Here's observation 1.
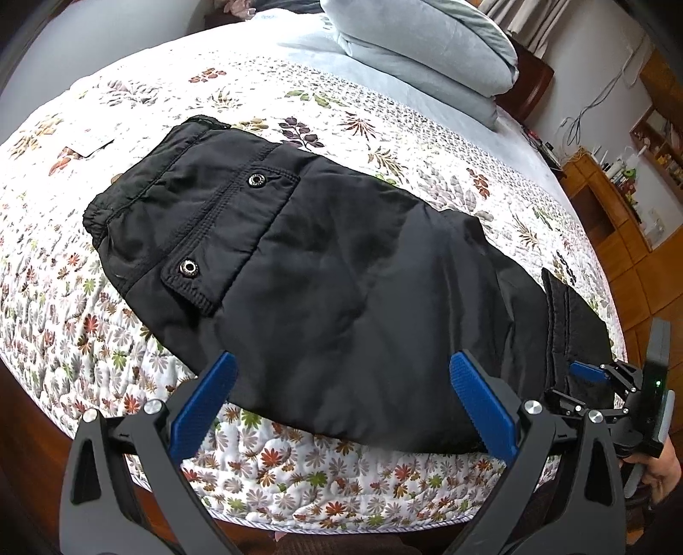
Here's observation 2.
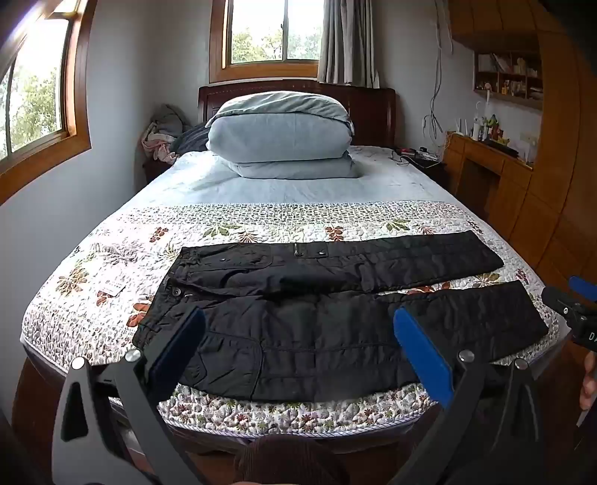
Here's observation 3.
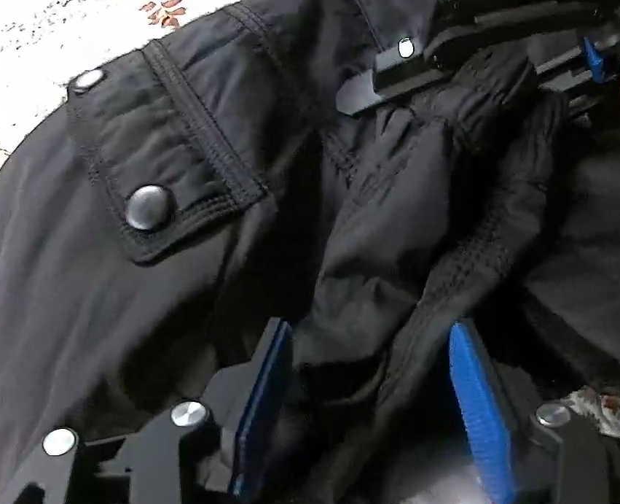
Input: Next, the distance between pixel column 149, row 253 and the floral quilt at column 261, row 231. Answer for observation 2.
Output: about 0.360 m
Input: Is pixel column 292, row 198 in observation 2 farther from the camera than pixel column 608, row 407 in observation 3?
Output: yes
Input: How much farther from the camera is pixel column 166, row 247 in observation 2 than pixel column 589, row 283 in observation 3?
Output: 0.480 m
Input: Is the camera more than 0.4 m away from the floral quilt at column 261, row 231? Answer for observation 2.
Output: yes
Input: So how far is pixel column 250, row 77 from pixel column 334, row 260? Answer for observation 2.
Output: about 1.983 m
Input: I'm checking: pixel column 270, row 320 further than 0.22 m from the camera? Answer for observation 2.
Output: yes
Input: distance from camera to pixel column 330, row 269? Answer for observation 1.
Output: about 0.190 m
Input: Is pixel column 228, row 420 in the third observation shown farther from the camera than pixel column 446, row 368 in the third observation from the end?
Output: no
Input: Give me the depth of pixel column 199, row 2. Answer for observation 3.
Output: about 0.474 m
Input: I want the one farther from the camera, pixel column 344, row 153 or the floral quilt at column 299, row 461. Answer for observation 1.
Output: pixel column 344, row 153
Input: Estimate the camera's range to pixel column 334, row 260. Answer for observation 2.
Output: about 0.570 m
